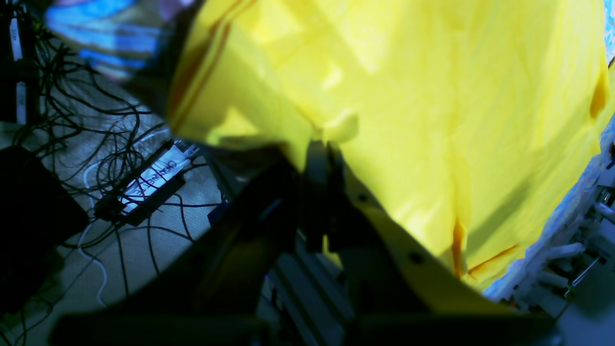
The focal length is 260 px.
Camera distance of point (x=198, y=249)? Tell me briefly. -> Along the camera's viewing axis, point (x=198, y=249) is 0.065 metres out.
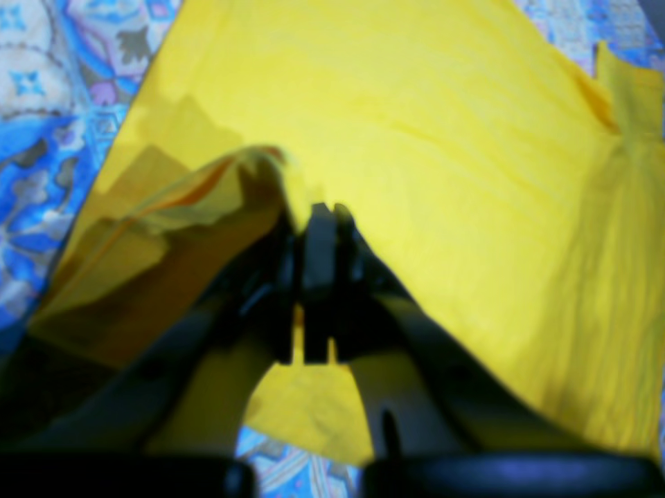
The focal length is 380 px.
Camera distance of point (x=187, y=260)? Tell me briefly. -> Along the camera's viewing axis, point (x=187, y=260) is 0.167 metres out.
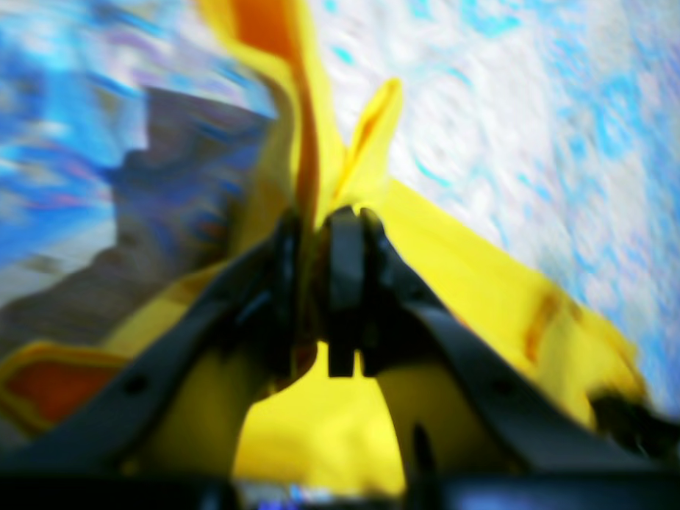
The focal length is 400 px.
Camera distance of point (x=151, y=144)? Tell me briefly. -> Along the camera's viewing axis, point (x=151, y=144) is 0.194 metres out.
